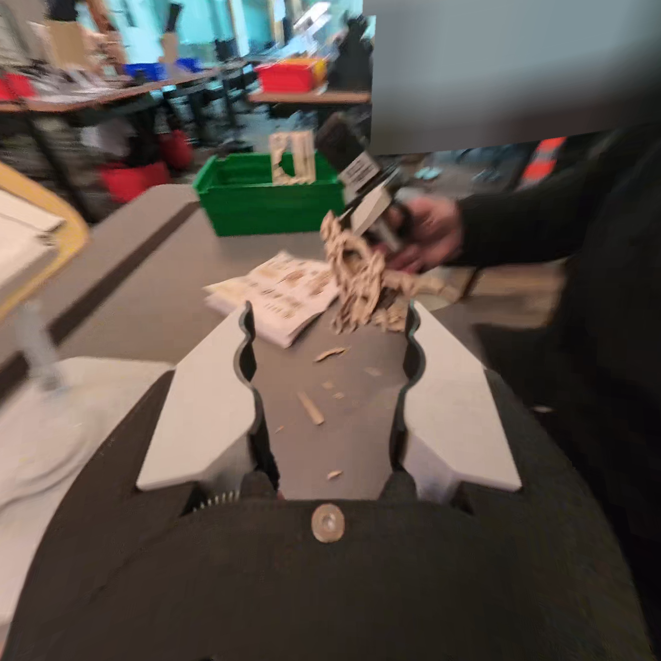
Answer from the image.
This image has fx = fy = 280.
the spot at (23, 91) z distance from camera: 1.73 m
extra depth of the spot at (311, 37) over the grey table located at (150, 286): 2.30 m
which nearer the spot at (3, 199) vs the spot at (5, 104): the spot at (3, 199)
camera-to-spot at (542, 450) distance: 0.07 m
point-to-point distance the grey table located at (150, 286)–the spot at (542, 450): 0.55 m
measured depth of the spot at (221, 378): 0.09 m
the spot at (1, 265) depth value: 0.19 m
